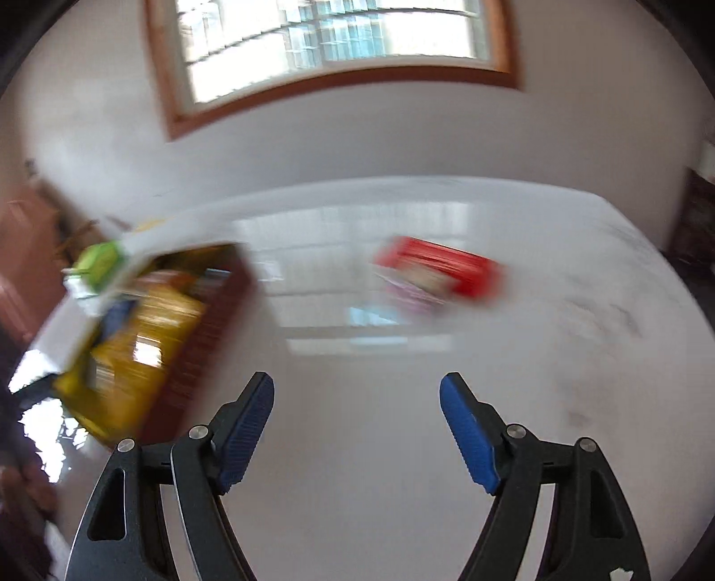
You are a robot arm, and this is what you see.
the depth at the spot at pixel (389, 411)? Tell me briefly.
Around 17.0 centimeters.

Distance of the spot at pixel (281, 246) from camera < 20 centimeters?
no

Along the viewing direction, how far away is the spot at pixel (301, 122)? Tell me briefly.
Looks like 88.0 centimeters.

